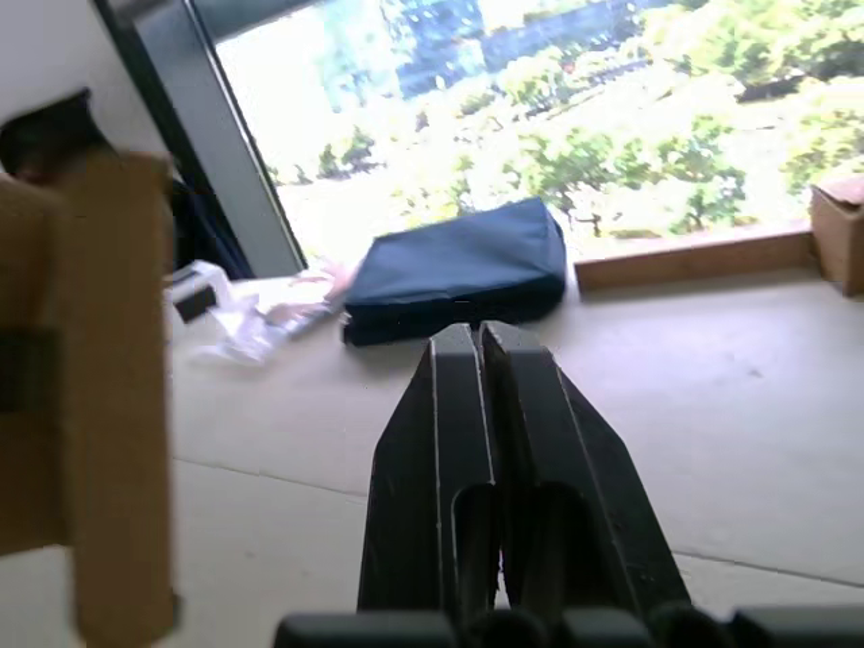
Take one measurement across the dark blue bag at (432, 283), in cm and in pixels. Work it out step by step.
True size: about 22.5 cm
Opposite edges: (344, 306), (564, 251)
Size in pixels = sqrt((564 - 344)^2 + (306 - 251)^2) = 227 px
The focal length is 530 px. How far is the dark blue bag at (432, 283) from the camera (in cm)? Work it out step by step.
Distance from the camera = focal length * true size / size in pixels = 530 * 22.5 / 227 = 52.5 cm
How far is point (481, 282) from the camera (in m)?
0.481
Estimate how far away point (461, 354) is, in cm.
8.0
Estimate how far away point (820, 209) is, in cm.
38.1
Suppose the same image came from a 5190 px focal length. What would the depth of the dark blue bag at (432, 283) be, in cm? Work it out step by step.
Distance from the camera = focal length * true size / size in pixels = 5190 * 22.5 / 227 = 514.4 cm
